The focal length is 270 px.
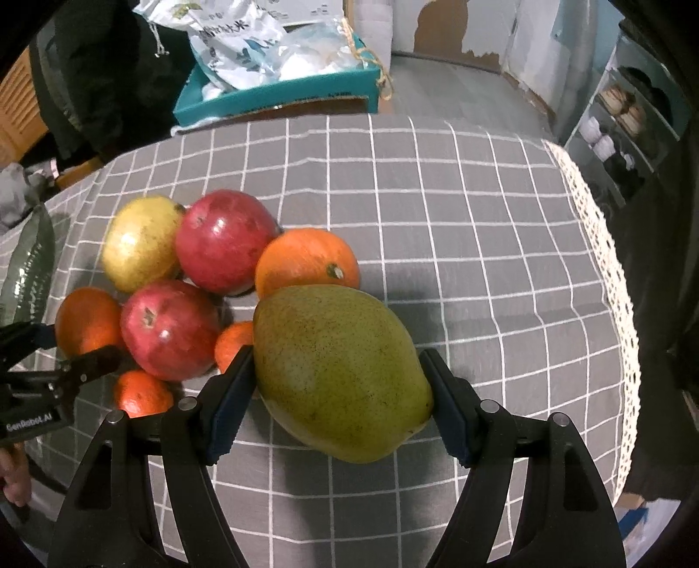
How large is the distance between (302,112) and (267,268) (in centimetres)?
36.1

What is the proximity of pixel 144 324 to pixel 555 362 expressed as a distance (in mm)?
277

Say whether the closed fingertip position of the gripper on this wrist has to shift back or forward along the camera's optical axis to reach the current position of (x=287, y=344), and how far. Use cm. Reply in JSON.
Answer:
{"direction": "back", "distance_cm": 4.3}

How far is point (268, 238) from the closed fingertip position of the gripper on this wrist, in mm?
85

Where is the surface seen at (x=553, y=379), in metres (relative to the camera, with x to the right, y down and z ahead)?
(0.160, 0.072, 0.143)

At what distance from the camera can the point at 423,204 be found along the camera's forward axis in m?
0.211

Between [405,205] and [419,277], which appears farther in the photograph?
[405,205]

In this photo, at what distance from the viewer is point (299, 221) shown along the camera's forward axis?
21.1 cm

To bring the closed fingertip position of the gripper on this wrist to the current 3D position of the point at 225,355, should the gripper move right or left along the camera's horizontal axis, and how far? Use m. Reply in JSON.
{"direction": "left", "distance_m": 0.063}

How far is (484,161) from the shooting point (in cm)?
21.1

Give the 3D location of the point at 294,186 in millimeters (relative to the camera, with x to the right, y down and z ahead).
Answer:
(-37, -83, 220)

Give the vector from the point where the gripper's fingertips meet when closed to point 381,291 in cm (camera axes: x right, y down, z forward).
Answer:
(2.9, -3.0, 5.9)

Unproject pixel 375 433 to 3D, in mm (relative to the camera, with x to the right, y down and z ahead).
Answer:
(12, 48, 76)

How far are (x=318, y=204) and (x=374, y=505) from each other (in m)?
0.224

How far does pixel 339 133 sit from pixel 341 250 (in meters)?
0.140

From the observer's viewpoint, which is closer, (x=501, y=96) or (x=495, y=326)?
(x=495, y=326)

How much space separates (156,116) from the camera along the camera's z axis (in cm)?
48.1

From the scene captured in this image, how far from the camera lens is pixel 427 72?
38.57 inches

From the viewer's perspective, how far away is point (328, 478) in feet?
0.437

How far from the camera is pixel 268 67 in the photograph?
13.65 inches

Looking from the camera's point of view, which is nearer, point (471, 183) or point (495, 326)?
point (495, 326)

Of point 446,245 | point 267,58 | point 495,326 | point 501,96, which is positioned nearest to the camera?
point 495,326

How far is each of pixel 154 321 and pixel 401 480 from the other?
176mm

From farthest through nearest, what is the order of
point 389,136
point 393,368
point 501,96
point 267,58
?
1. point 501,96
2. point 267,58
3. point 389,136
4. point 393,368

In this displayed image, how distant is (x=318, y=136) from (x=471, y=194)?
14.8 centimetres

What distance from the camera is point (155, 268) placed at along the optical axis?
0.523 ft

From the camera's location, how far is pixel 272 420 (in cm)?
15.4
